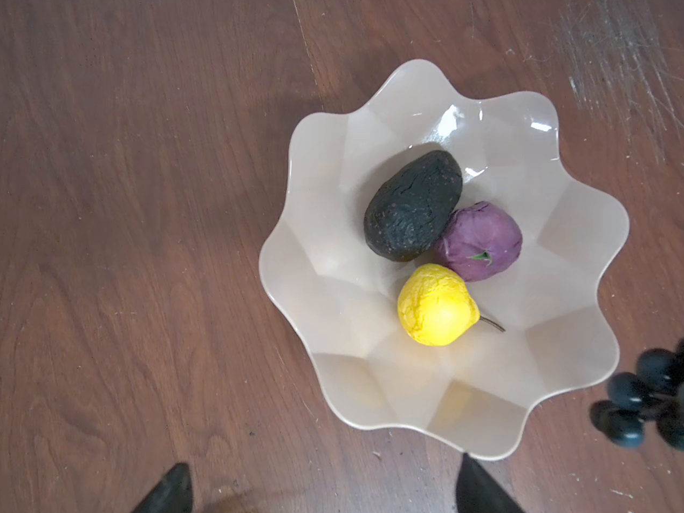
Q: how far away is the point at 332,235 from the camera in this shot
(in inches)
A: It's about 11.0 in away.
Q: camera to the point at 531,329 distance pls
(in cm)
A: Approximately 25.7 cm.
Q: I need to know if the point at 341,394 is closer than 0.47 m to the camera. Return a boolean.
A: True
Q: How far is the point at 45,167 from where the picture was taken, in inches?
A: It's roughly 11.3 in from the lens.
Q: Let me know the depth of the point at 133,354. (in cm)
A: That's 26.7 cm.
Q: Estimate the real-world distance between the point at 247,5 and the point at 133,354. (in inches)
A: The distance is about 11.8 in.
